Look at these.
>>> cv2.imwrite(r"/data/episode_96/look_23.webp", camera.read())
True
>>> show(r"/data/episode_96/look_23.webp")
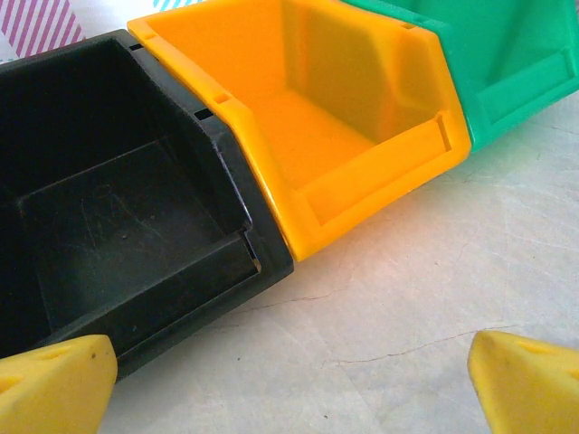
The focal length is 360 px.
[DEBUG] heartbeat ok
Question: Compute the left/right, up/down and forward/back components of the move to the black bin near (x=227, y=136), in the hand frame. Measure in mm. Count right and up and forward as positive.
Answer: [-25, 39, 74]

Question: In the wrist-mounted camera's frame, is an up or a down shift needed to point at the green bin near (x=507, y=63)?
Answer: up

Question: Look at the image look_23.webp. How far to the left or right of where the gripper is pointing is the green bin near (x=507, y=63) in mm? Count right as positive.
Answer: 169

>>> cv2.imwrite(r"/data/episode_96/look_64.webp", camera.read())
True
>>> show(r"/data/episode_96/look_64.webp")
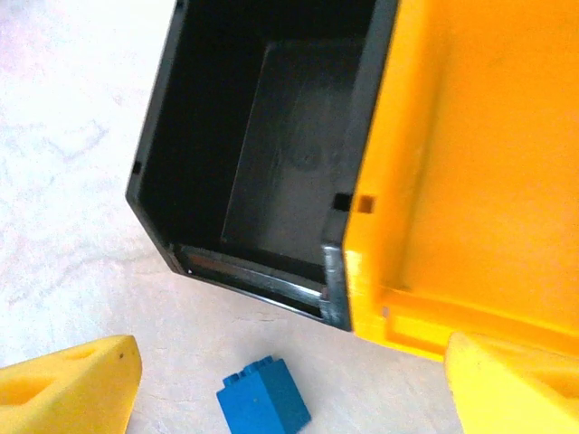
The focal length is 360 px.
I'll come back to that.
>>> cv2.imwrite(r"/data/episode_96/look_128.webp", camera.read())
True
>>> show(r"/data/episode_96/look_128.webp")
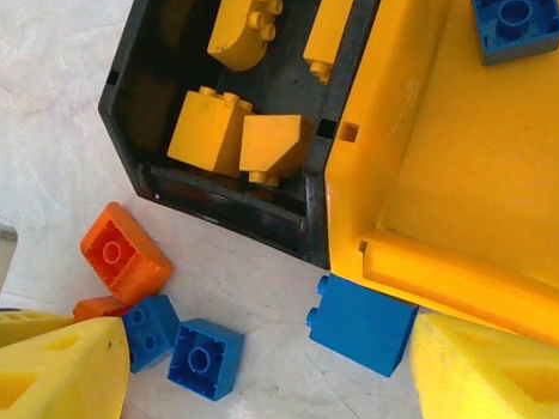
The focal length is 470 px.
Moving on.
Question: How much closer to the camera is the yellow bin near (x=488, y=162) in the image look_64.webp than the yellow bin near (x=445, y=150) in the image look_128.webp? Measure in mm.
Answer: 43

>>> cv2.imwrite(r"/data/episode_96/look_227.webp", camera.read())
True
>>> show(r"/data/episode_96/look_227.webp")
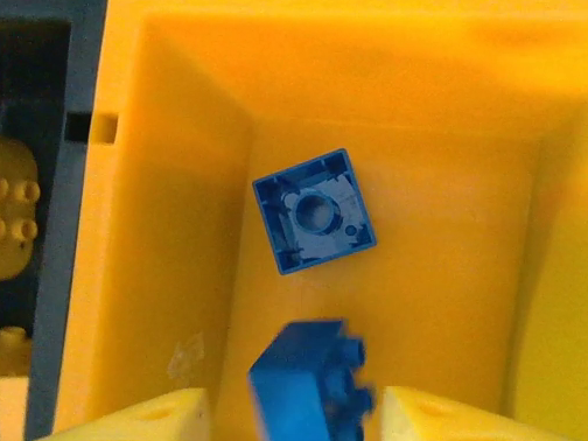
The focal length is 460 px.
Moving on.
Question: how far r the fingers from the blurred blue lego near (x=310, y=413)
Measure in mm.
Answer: 25

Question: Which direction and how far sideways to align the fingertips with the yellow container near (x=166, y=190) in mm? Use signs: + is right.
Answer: -33

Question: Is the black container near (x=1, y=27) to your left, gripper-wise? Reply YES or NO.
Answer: YES

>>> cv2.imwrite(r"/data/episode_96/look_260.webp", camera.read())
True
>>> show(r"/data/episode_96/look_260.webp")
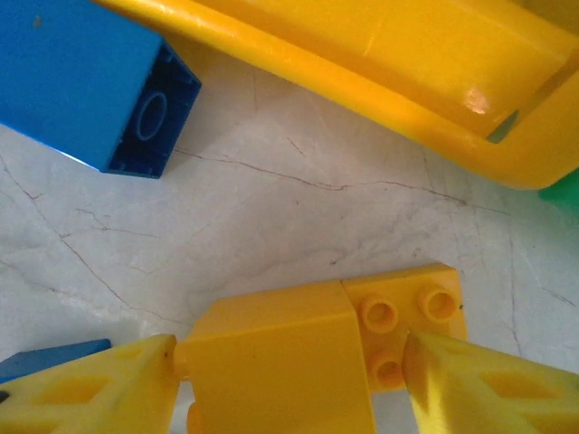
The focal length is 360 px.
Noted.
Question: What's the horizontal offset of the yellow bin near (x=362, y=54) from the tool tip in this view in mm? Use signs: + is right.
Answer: 13

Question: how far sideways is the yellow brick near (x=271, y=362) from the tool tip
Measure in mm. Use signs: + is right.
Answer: -4

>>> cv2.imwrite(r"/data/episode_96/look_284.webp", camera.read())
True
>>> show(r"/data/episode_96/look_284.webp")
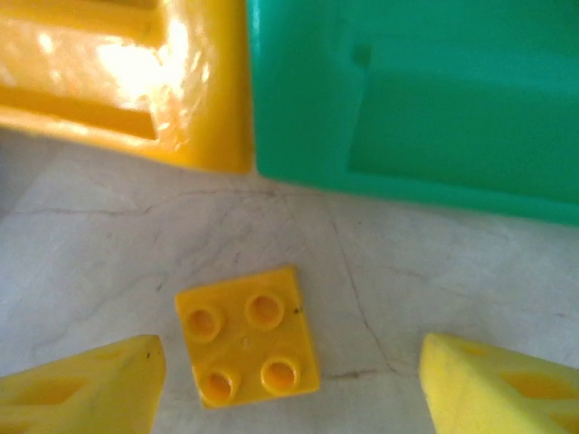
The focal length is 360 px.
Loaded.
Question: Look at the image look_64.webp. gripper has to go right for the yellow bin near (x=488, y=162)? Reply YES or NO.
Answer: YES

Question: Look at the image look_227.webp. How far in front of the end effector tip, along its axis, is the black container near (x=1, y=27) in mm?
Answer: 61

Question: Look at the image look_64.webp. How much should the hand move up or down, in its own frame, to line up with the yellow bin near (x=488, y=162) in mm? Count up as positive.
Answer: 18

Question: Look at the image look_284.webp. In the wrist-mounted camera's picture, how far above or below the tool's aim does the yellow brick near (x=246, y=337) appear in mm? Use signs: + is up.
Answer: 7

